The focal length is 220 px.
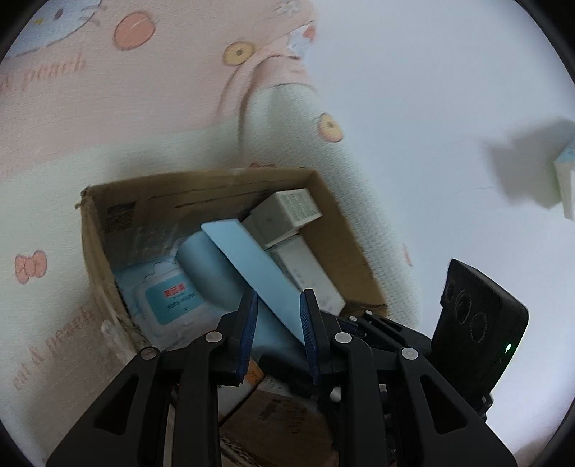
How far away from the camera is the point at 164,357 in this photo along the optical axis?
66 millimetres

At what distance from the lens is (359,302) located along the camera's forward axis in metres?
0.355

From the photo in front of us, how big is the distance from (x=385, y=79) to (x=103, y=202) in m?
0.522

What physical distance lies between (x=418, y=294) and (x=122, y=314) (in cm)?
46.5

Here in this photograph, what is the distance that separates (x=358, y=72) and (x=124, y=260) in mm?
536

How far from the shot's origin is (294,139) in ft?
1.188

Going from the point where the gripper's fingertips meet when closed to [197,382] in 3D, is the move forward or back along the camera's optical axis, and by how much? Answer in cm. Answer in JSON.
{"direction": "back", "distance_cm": 7.7}

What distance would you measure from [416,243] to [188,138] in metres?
0.533

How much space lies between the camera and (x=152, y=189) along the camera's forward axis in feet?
0.419

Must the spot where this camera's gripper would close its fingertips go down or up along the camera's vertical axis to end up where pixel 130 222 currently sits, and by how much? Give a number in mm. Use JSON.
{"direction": "up", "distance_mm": 48}

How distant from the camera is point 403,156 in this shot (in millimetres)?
402

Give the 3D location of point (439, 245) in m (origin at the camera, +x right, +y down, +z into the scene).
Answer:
(0.360, 0.011, 0.429)

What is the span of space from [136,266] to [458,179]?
58.9cm

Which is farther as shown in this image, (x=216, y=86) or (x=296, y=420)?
(x=216, y=86)

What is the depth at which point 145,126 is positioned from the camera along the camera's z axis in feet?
0.926

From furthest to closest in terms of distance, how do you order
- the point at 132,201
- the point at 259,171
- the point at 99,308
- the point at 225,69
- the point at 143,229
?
the point at 225,69 → the point at 259,171 → the point at 143,229 → the point at 132,201 → the point at 99,308

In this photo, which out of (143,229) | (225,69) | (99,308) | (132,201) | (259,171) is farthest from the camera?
(225,69)

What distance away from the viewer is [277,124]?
36.0cm

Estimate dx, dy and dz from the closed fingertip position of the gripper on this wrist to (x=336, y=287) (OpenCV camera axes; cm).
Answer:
(8.5, 4.4, 22.8)

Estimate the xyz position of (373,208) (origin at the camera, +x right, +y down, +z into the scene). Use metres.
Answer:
(0.155, -0.056, 0.365)

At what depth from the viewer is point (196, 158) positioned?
0.378 metres

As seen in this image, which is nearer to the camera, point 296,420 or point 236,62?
point 296,420

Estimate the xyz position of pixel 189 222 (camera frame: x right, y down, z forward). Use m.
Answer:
(-0.097, -0.019, 0.209)

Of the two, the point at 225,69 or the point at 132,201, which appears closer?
the point at 132,201

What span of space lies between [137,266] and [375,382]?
25.2 cm

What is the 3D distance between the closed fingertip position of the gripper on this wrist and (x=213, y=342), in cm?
6.4

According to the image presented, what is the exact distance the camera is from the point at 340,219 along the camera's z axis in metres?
0.338
